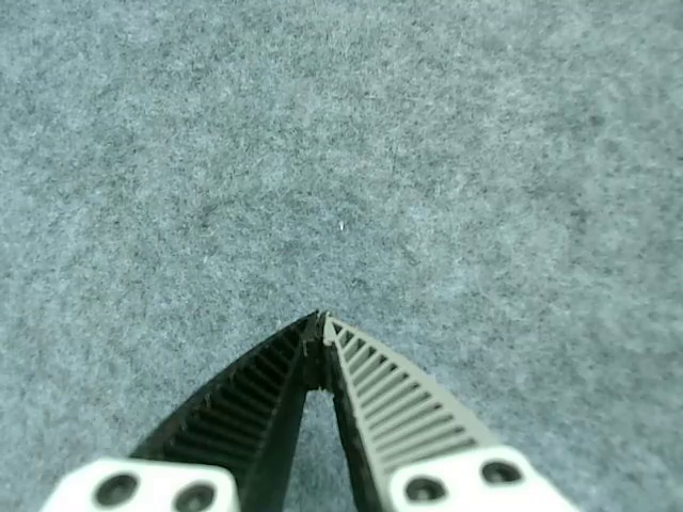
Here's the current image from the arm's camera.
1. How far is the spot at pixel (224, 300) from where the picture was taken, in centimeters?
15.4 centimeters, roughly.
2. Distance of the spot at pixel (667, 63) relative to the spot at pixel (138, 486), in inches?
About 6.5 inches apart.
